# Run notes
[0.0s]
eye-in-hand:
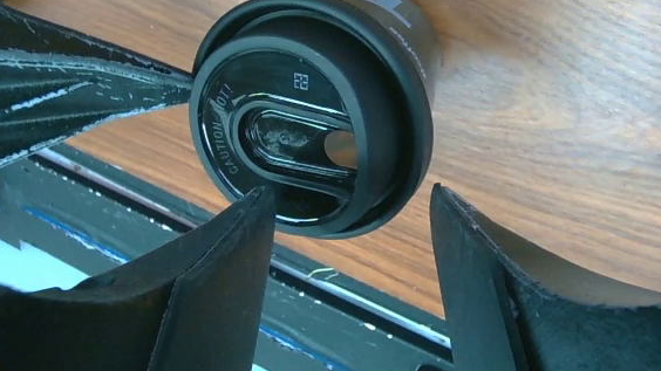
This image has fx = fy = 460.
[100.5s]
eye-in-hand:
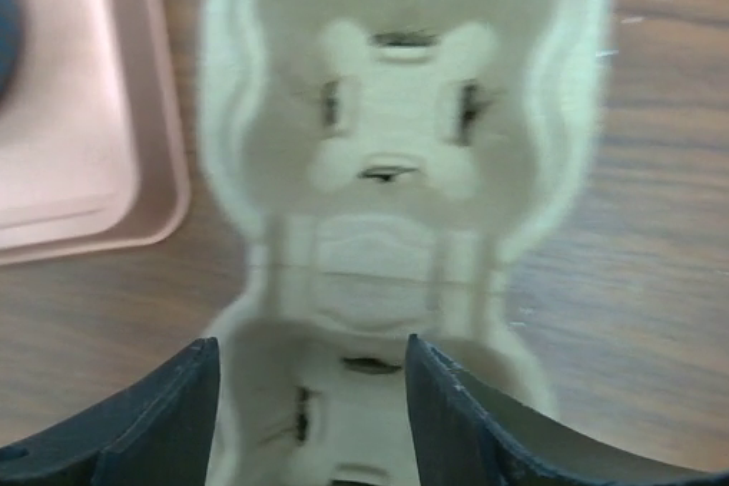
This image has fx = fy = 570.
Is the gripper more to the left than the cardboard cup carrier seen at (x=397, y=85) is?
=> yes
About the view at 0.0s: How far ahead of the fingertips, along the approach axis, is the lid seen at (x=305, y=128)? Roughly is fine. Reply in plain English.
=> Looks like 1 centimeter.
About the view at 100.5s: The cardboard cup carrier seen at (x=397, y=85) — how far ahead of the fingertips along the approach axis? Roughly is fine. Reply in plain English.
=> Roughly 9 centimeters ahead of the tips.
